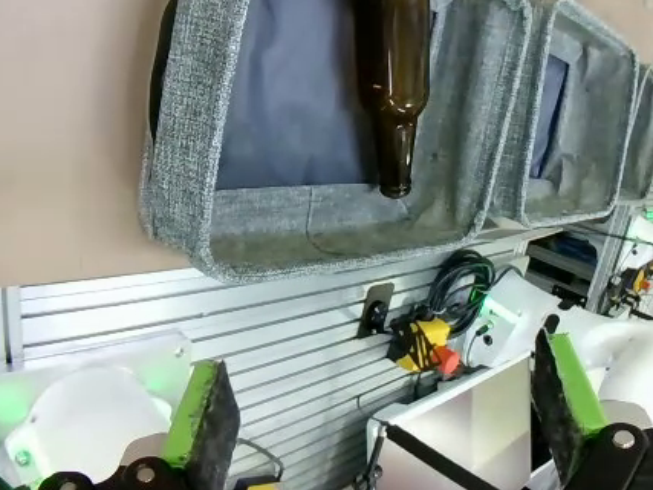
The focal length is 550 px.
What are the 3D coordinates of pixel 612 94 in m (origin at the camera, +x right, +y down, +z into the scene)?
(0.379, -0.198, 0.651)

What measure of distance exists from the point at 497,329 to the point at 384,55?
29.98 inches

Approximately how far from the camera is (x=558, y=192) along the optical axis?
2.317 ft

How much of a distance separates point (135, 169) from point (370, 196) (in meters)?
0.217

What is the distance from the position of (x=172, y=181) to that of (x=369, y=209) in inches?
8.62

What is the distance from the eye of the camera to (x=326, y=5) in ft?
1.193

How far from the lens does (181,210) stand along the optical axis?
29.7 centimetres

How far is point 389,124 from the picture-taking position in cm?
41.3

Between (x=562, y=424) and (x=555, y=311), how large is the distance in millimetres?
936

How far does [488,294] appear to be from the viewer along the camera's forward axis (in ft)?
3.329

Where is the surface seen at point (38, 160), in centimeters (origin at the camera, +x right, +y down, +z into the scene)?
(-15.9, -4.5, 27.5)

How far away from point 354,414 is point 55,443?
0.528 meters

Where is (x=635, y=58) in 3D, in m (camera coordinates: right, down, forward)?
(0.394, -0.236, 0.606)

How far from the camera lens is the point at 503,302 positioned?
1.006 metres

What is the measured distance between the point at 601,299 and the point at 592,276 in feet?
0.368

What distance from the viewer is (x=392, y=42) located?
37.0 centimetres

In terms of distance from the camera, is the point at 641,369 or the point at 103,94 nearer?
the point at 103,94

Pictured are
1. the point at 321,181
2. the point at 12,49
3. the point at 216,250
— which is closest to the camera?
the point at 12,49

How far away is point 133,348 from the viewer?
523 millimetres

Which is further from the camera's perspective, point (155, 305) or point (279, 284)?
point (279, 284)

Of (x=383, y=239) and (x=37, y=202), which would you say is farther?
(x=383, y=239)

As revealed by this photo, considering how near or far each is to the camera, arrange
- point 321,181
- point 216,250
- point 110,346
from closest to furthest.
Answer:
point 216,250
point 321,181
point 110,346

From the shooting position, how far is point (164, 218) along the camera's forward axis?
31.3 centimetres
